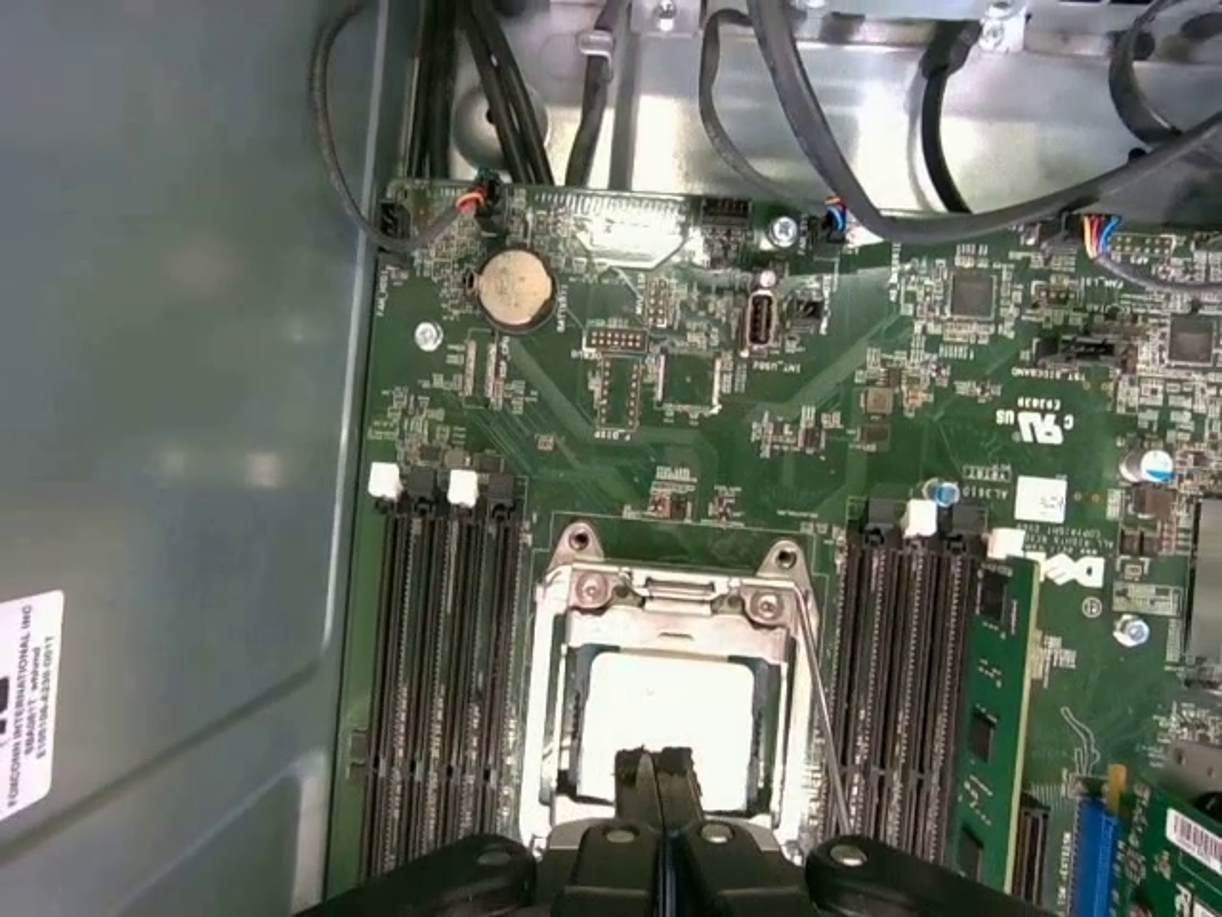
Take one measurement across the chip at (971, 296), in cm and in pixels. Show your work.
Physical size ~ 1.3 cm
Opposite edges: (971, 270), (971, 318)
Apparent size = 318 - 270 = 48 px
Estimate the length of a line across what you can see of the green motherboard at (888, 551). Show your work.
Physical size ~ 22.5 cm
Opposite edges: (356, 538), (1194, 560)
Apparent size = sqrt((1194 - 356)**2 + (560 - 538)**2) = 838 px
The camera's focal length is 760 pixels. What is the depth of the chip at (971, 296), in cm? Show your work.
Depth = focal length * physical size / apparent size = 760 * 1.3 / 48 = 20.6 cm
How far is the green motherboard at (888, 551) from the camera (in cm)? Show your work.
Depth = focal length * physical size / apparent size = 760 * 22.5 / 838 = 20.4 cm
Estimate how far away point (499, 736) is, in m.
0.20
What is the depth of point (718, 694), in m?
0.20
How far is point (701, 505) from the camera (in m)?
0.20
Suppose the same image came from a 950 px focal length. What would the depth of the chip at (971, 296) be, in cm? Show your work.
Depth = focal length * physical size / apparent size = 950 * 1.3 / 48 = 25.7 cm
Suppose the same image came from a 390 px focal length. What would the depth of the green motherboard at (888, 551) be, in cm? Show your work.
Depth = focal length * physical size / apparent size = 390 * 22.5 / 838 = 10.5 cm
